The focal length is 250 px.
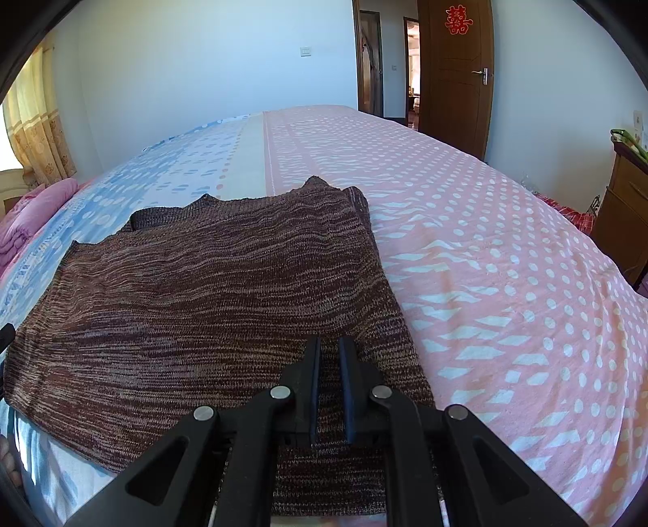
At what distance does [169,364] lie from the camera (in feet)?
0.40

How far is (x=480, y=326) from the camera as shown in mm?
129

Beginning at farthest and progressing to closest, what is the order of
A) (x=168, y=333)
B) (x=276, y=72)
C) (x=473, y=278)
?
(x=276, y=72)
(x=473, y=278)
(x=168, y=333)

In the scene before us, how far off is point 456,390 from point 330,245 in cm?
12.1

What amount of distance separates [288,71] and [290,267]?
2.20 m

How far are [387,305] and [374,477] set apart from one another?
88 millimetres

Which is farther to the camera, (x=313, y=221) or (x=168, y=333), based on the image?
(x=313, y=221)

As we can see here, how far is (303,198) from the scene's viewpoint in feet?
0.69

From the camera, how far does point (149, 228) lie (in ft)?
0.78

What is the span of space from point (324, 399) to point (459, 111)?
2.51m

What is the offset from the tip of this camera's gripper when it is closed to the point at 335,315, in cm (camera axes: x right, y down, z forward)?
(0.4, -1.7, 0.9)

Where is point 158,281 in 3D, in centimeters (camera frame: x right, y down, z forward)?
(-13.5, 0.1, 16.8)

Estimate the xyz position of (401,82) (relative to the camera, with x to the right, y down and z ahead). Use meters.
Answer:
(1.217, -3.197, 2.982)

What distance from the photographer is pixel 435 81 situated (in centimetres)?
170.4

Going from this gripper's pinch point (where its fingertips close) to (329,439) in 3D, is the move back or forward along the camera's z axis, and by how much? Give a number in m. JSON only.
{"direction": "back", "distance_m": 0.038}

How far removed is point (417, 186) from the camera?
261mm

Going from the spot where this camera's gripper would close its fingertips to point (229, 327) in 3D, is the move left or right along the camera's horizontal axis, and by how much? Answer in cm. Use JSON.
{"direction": "left", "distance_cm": 5.9}

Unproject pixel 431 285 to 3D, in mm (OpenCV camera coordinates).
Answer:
(69, 4, 156)

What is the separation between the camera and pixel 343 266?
15.9 cm

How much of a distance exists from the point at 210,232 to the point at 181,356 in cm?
12.2

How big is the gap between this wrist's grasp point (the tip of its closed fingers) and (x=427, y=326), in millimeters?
58

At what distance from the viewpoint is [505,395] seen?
9.7 cm

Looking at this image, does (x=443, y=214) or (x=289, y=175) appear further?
(x=289, y=175)

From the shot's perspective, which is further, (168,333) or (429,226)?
(429,226)

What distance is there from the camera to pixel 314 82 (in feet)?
5.34

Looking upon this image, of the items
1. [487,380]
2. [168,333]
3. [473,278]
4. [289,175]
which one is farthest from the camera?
[289,175]

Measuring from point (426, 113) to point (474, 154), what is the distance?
79.0 centimetres
